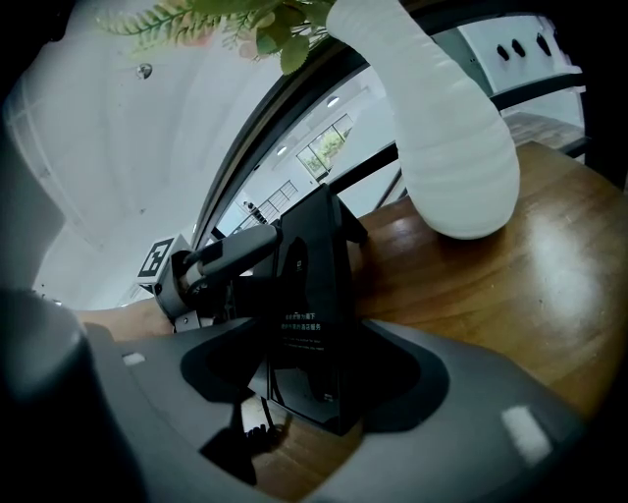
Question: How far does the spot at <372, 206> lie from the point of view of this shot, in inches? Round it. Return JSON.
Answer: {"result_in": 68}

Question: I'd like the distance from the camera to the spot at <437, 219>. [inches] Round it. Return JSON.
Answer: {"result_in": 5}

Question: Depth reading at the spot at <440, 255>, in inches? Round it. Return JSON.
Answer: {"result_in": 6}

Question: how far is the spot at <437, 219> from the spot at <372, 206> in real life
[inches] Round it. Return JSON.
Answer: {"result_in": 70}

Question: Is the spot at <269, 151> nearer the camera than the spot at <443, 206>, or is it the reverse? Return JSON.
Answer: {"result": "spot at <443, 206>"}

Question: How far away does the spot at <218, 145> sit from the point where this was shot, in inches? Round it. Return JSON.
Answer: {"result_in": 147}

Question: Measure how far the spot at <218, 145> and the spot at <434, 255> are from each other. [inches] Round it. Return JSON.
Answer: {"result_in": 232}

